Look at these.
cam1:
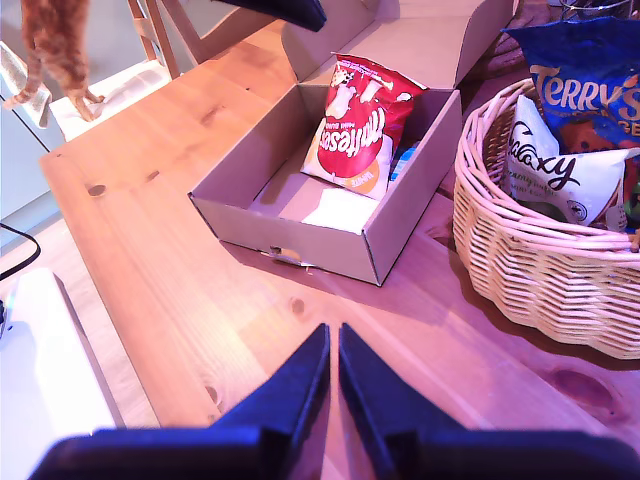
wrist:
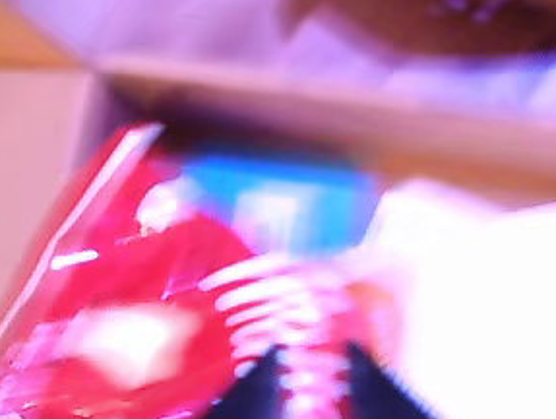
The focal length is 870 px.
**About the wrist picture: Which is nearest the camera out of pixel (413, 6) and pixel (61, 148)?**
pixel (61, 148)

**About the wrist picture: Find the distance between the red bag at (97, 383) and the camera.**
0.229m

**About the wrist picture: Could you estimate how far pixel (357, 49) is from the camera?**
0.317m

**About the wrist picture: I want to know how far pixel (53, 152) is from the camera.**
0.253m

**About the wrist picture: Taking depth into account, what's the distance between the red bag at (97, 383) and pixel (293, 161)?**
0.104m

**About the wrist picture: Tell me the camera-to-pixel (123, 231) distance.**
0.233m

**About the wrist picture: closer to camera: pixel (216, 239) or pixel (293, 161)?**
pixel (216, 239)

